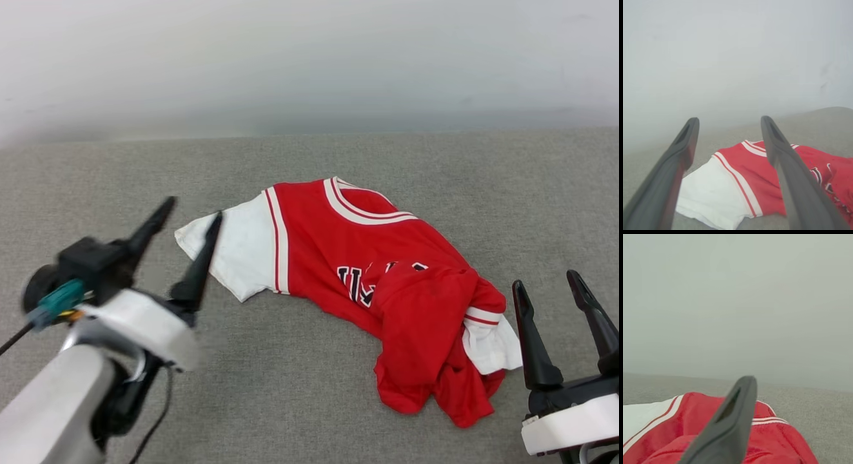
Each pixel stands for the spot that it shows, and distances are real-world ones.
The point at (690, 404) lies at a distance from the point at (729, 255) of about 15 in.
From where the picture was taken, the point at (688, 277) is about 28 in away.
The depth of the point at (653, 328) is 32 in.
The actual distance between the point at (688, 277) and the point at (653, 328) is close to 7 in.
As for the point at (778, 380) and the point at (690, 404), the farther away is the point at (778, 380).
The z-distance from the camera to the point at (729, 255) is 26 in.
